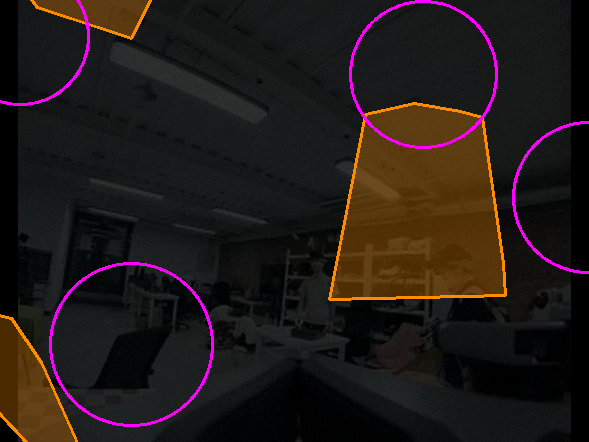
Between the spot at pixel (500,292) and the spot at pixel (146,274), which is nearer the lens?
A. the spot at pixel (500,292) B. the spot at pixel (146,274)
A. the spot at pixel (500,292)
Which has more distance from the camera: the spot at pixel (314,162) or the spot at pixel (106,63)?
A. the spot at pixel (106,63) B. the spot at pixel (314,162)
B. the spot at pixel (314,162)
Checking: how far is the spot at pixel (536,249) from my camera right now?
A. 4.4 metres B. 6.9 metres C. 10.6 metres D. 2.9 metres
D. 2.9 metres
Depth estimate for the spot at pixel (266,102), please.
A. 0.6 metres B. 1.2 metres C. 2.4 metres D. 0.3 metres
C. 2.4 metres
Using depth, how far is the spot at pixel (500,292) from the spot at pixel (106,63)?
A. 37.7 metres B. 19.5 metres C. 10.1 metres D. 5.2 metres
D. 5.2 metres
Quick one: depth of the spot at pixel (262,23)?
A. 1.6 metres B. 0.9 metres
A. 1.6 metres
